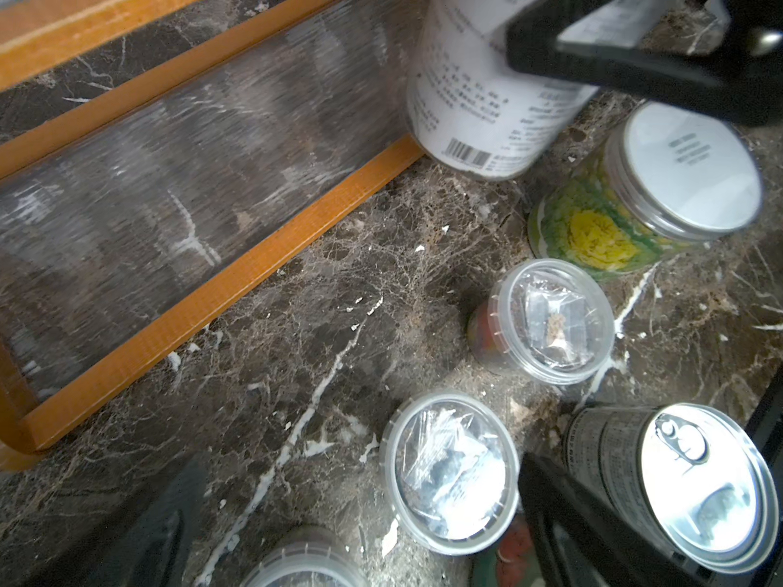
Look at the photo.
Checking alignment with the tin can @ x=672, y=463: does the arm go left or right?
right

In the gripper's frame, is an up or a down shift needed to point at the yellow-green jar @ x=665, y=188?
up

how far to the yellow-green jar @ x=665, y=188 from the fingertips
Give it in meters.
0.214

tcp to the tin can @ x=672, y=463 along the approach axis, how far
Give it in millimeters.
54

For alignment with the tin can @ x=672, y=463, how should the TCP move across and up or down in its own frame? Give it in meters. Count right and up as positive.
0.166, -0.072

